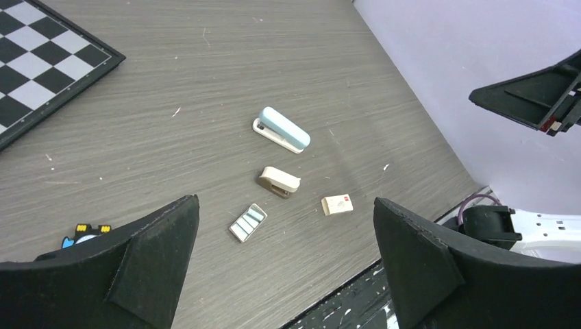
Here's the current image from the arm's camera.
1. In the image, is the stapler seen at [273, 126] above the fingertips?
yes
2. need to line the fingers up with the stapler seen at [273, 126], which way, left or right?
left
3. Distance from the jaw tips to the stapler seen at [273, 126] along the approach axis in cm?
30.7 cm
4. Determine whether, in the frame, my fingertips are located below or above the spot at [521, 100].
below
